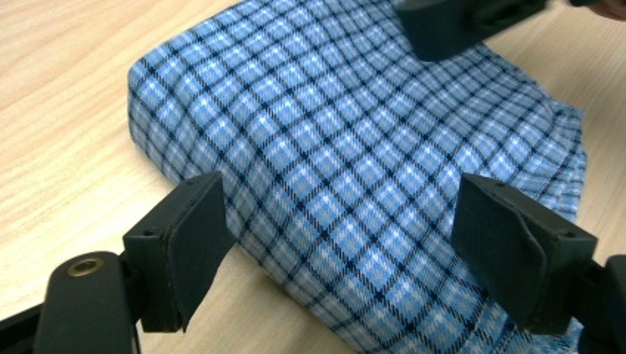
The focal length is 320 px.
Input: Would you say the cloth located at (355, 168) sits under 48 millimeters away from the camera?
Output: No.
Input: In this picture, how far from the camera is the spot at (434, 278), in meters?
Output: 0.095 meters.
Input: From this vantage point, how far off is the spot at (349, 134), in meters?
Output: 0.114 meters.
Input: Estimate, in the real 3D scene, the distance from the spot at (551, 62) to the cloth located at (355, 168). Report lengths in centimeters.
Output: 18.0 centimeters.
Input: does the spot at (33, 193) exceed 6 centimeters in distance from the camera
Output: Yes.
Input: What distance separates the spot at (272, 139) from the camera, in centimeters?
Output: 10.7 centimeters.
